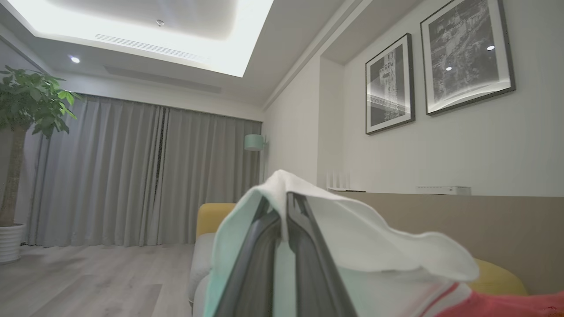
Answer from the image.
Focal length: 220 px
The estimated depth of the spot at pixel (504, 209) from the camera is 0.71 m.
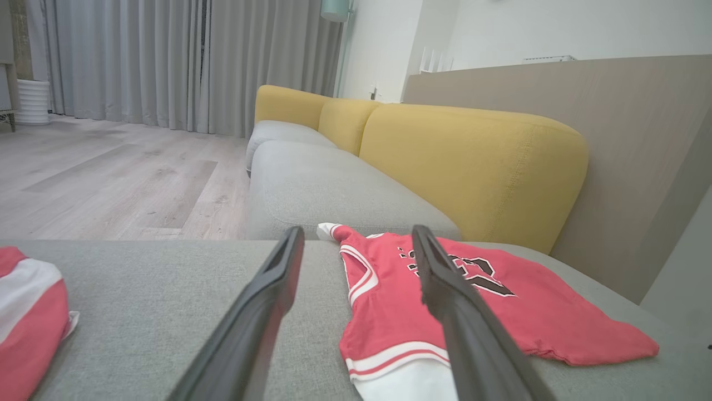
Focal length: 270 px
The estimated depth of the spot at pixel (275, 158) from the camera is 1.07 m.
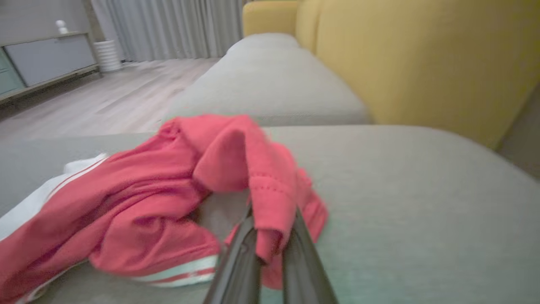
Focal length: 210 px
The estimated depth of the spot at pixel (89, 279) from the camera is 0.15 m.
